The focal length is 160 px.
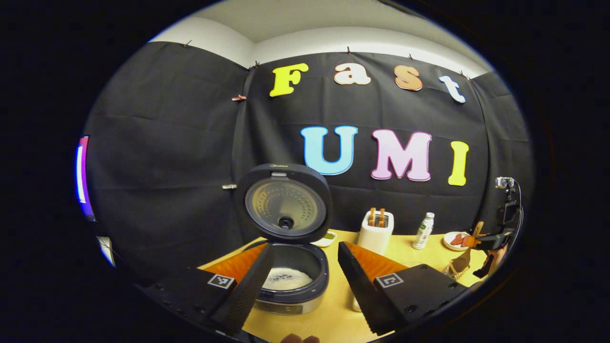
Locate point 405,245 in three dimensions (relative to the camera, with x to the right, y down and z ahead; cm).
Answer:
(48.4, 39.2, 53.1)

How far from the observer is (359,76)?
0.748 metres

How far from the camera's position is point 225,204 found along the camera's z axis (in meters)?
0.945

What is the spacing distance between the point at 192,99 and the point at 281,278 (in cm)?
109.3

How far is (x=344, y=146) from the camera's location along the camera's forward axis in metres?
0.811

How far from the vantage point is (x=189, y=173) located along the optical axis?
2.299 ft

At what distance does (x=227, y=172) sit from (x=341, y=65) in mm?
1161

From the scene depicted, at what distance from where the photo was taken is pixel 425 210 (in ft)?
2.110

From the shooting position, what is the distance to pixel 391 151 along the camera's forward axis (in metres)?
0.724

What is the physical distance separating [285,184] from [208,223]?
2.683 ft

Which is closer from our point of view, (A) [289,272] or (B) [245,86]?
(A) [289,272]

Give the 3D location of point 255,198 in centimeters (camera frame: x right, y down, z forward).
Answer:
(-12.3, 7.3, 36.6)

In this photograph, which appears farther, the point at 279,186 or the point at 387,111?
the point at 387,111

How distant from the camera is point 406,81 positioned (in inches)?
24.98

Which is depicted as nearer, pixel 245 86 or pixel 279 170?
pixel 279 170

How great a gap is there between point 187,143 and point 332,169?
0.859 meters

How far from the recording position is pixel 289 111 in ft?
2.985
